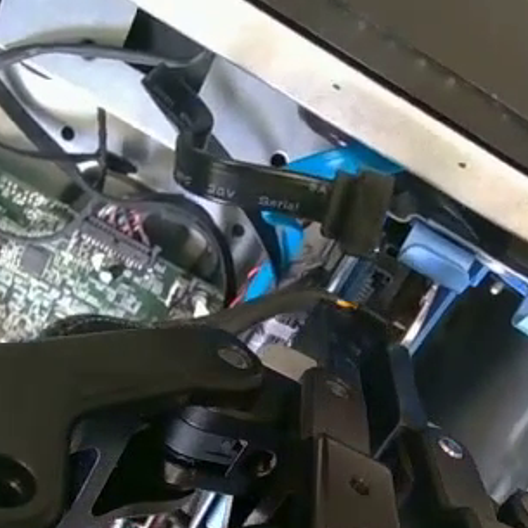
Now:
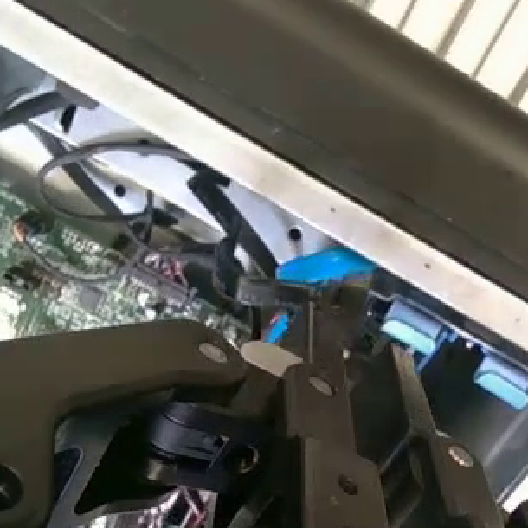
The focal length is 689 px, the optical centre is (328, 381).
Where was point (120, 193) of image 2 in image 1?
[68, 136]
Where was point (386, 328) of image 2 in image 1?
[405, 258]
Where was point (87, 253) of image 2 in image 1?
[30, 206]
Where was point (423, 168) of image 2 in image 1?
[461, 26]
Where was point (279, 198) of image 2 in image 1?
[266, 70]
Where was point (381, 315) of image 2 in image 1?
[397, 245]
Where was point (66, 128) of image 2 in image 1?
out of view
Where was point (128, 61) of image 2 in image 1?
out of view
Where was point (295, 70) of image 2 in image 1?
out of view
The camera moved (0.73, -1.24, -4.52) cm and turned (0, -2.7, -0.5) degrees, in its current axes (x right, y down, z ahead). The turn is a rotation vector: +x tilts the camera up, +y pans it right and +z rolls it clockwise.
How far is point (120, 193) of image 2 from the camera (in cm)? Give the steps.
Same point in image 1: (68, 136)
Lens distortion: small
With the camera's turn undone = (68, 136) rotated by (0, 2.7, 0.5) degrees = (107, 138)
Disparity in y = 138 − 193 = -55 px
Pixels from centre = 138 − 381 = -243 px
Depth = (focal length × move down − pixels from centre × move ahead) ÷ disparity = (689 × (-1.24) − (-243) × (-4.52)) ÷ (-55) = (-854.36 − 1098.36) ÷ (-55) = -1952.72 ÷ (-55) = 35.5 cm
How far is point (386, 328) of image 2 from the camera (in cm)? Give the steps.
Same point in image 1: (405, 258)
Lens distortion: small
With the camera's turn undone = (405, 258) rotated by (0, 2.7, 0.5) degrees = (439, 258)
Disparity in y = 258 − 328 = -70 px
Pixels from centre = 258 − 381 = -123 px
Depth = (focal length × move down − pixels from centre × move ahead) ÷ disparity = (689 × (-1.24) − (-123) × (-4.52)) ÷ (-70) = (-854.36 − 555.96) ÷ (-70) = -1410.32 ÷ (-70) = 20.1 cm
